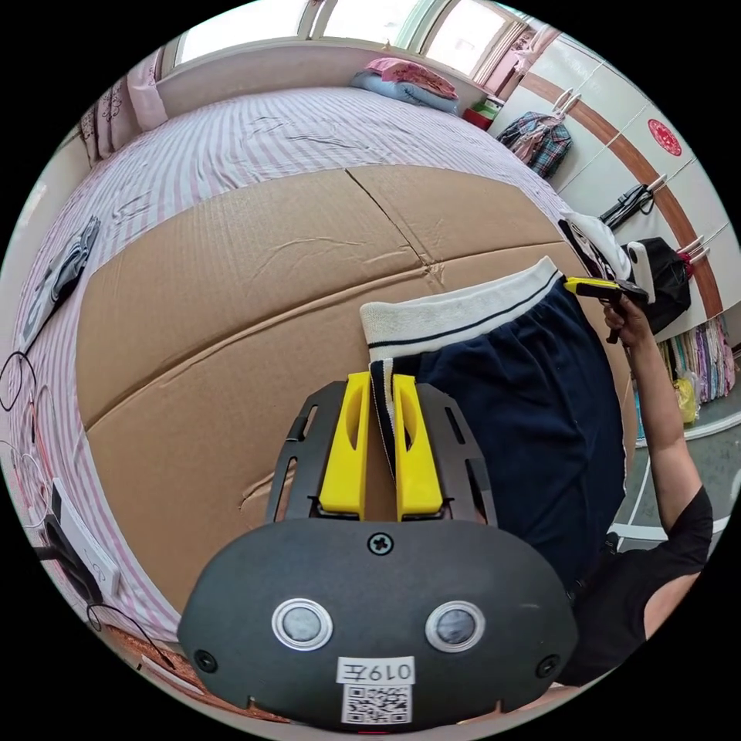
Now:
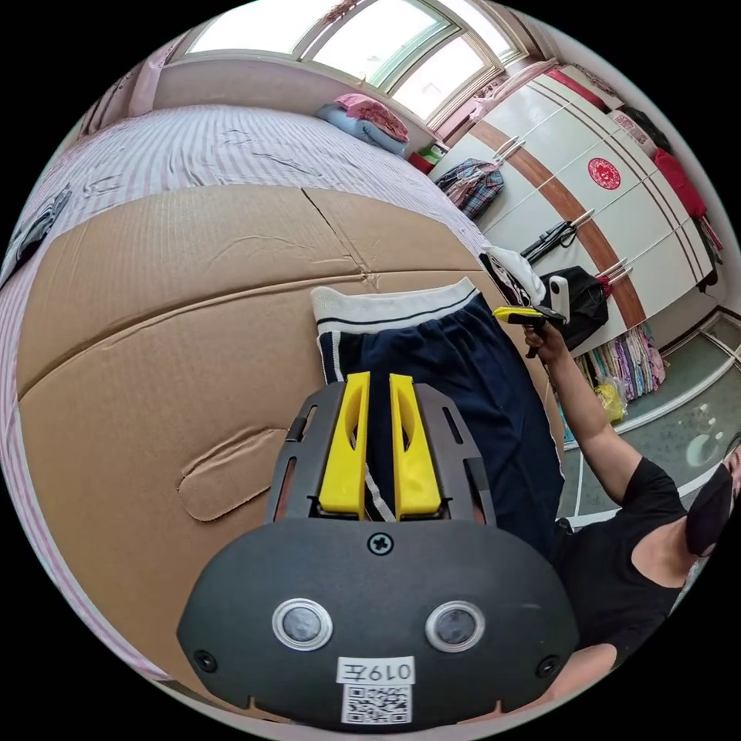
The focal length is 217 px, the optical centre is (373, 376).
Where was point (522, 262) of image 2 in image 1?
[605, 232]
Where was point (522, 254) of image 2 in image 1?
[603, 219]
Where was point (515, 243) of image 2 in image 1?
[593, 206]
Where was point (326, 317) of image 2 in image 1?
[377, 341]
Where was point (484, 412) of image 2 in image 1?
[557, 432]
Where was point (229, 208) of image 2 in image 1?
[266, 210]
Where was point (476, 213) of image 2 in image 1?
[547, 171]
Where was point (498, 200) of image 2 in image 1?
[568, 157]
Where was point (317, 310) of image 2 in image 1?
[367, 332]
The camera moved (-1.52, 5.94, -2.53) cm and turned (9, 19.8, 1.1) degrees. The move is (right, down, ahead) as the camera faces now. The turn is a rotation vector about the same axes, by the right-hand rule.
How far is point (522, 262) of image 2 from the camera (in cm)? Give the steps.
Match in image 1: (605, 232)
Lens distortion: too large to triangulate
Depth ~ 85.6 cm
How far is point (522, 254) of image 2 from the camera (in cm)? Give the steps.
Match in image 1: (603, 219)
Lens distortion: too large to triangulate
Depth ~ 162.2 cm
